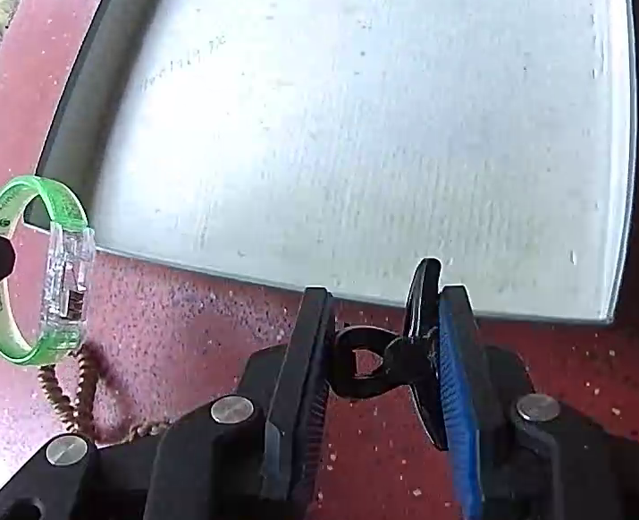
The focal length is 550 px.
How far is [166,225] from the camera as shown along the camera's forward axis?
0.897ft

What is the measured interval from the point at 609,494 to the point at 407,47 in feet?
0.70

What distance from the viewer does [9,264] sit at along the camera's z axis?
211 millimetres

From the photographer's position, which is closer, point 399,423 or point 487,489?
point 487,489

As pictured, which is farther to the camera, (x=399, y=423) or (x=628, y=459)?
(x=399, y=423)

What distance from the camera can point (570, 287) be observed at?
0.18m

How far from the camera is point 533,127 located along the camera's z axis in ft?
0.66

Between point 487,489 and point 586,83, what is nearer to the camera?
point 487,489

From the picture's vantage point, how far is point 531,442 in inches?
2.89

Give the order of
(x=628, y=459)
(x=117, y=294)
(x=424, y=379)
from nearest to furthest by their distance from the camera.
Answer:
(x=628, y=459) < (x=424, y=379) < (x=117, y=294)

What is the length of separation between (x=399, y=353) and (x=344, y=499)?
0.12 m

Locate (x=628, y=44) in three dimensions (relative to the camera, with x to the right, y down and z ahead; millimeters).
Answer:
(107, -72, 157)

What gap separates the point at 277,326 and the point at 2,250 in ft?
0.41

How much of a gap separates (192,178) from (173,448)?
8.40 inches

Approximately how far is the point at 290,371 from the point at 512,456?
3.8 cm

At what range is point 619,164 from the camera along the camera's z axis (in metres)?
0.17

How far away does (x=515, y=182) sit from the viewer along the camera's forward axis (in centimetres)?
20.0

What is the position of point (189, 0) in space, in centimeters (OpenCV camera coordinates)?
(-8.5, -15.6, 30.7)

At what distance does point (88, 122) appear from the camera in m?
0.31

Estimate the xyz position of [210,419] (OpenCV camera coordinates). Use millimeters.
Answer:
(-17, 24, 80)

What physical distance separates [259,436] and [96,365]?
233mm

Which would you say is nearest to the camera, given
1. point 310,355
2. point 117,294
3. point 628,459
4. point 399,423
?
point 628,459

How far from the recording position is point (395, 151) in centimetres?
22.4
